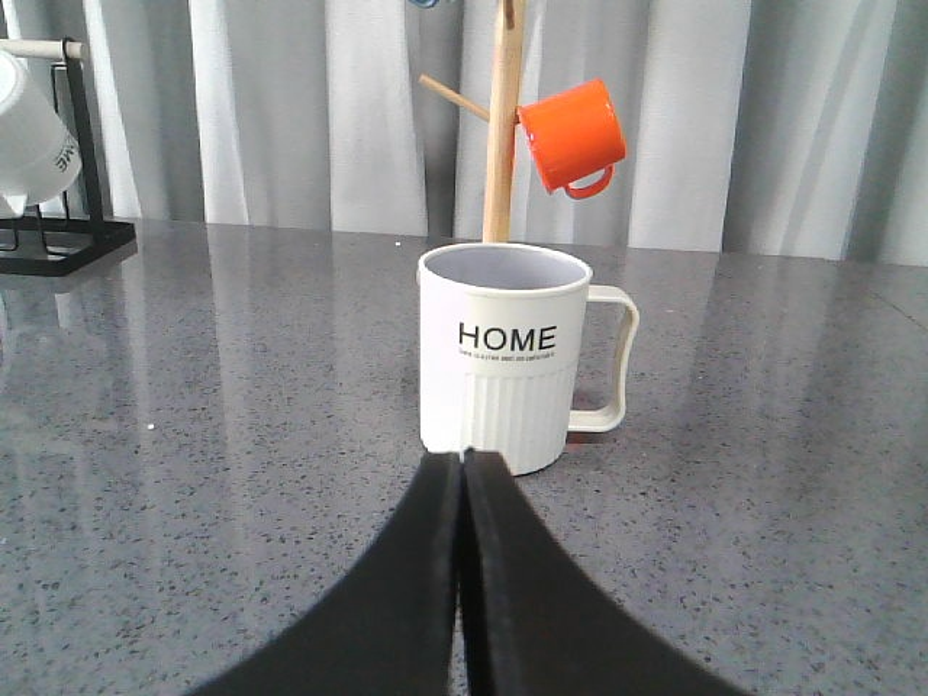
**Should the TCP slide left or right to align with the cup at pixel (x=500, y=305)? Answer in a sentence.**
For the cup at pixel (x=500, y=305), it's right.

**How far forward of the tool tip is the cup at pixel (x=500, y=305), along the tool axis? (Unit: centimeters) Answer in a sentence.**
The cup at pixel (x=500, y=305) is 19.2 cm ahead.

